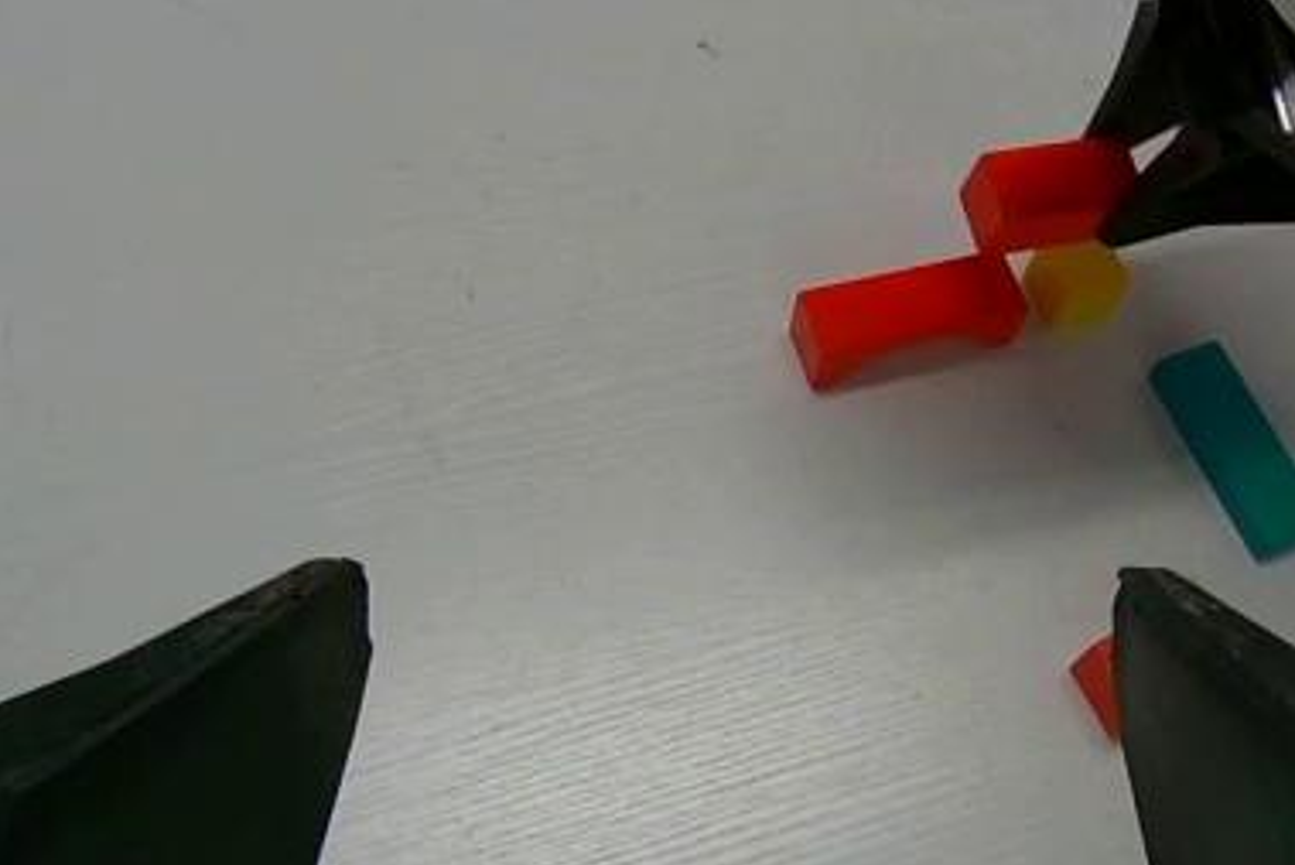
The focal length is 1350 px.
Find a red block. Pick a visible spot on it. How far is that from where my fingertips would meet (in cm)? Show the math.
Where the fingertips would meet: pixel (732, 595), depth ~ 14.9 cm
Red block: pixel (849, 326), depth ~ 43.9 cm
Ahead = object depth - fingertip depth = 43.9 - 14.9 = 29.0 cm
Right of the fingertips ~ 2.8 cm
Down from the fingertips ~ -5.5 cm
Total distance = sqrt(ahead**2 + right**2 + down**2) = sqrt(29.0**2 + 2.8**2 + (-5.5)**2) = 29.6 cm
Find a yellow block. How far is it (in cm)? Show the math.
Position in the image: (1074, 285)
Edge pixels: (1026, 287), (1125, 287)
Size in the image = 1125 - 1026 = 99 px
Actual size ~ 3.4 cm
Distance = focal length * actual size / size in the image = 1350 * 3.4 / 99 = 46.4 cm
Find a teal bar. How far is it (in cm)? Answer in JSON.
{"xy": [1235, 446], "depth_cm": 45.5}
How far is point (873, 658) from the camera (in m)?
0.42
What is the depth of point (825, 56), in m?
0.52
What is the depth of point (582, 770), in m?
0.39
